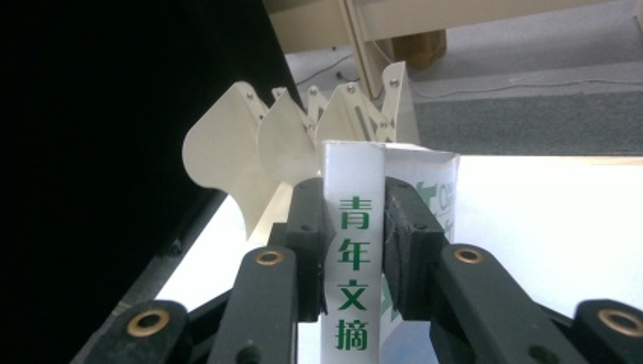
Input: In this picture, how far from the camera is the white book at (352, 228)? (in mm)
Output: 96 mm
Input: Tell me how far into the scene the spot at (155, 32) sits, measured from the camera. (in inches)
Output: 46.8 in
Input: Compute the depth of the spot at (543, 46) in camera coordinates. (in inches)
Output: 65.3 in
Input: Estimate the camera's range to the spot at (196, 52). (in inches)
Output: 53.9 in
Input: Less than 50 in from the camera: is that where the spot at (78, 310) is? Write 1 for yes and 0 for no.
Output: 1
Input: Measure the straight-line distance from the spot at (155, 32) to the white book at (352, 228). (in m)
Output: 1.371 m
